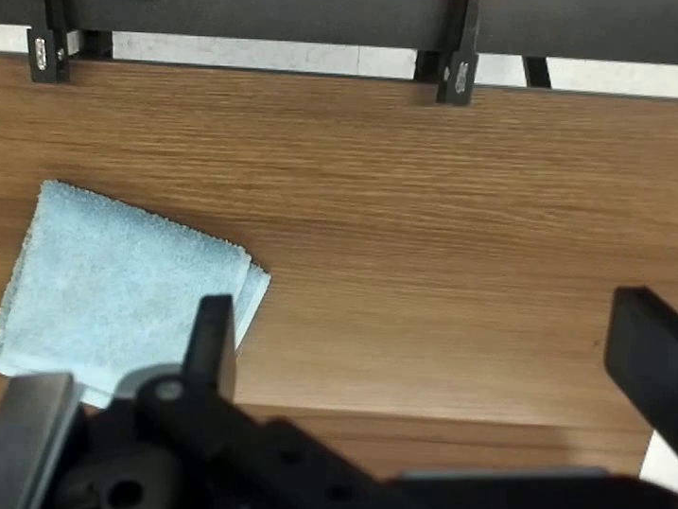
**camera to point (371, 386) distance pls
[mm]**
576

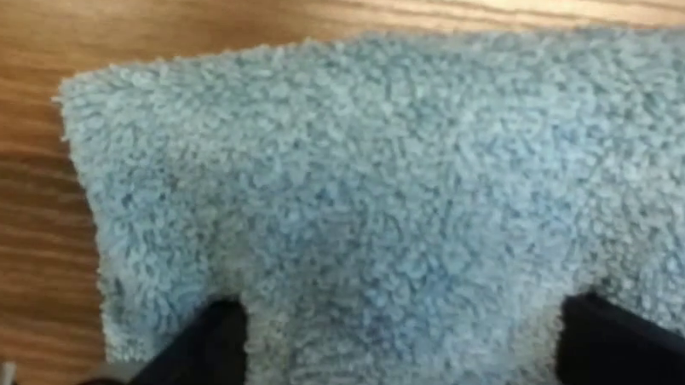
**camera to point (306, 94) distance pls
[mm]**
125

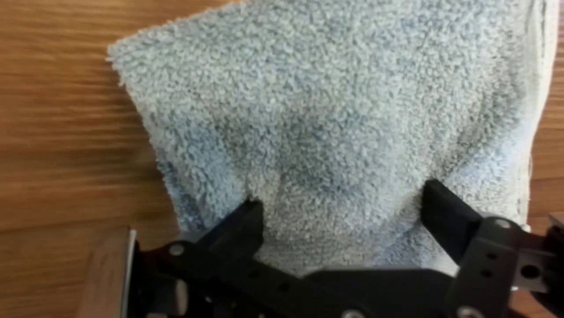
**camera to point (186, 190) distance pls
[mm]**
128

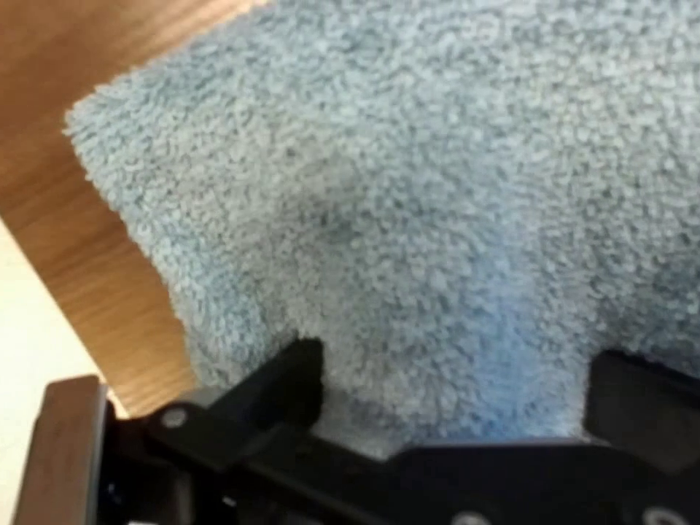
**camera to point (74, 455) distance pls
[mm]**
87

